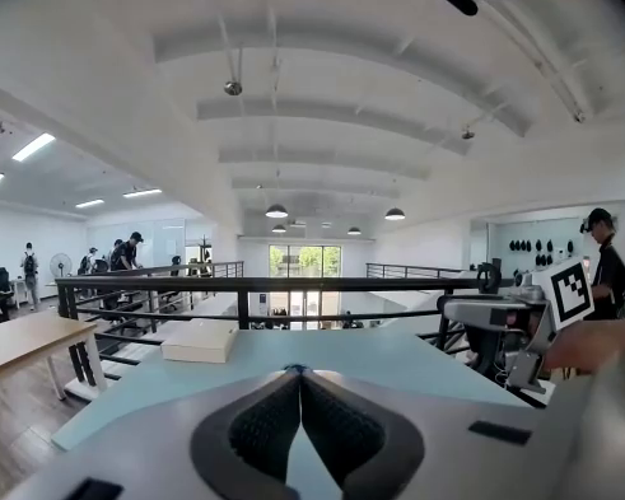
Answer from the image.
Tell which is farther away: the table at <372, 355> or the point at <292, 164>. My answer is the point at <292, 164>.
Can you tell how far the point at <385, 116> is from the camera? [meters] It's 3.30 meters away.
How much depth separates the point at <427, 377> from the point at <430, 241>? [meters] Depth difference is 4.68 meters.
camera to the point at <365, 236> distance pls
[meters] The depth is 6.77 meters.
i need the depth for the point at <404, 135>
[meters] The camera is 3.50 meters from the point at <404, 135>.
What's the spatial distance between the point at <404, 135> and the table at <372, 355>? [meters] My estimate is 4.24 meters.
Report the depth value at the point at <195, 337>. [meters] It's about 0.60 meters away.
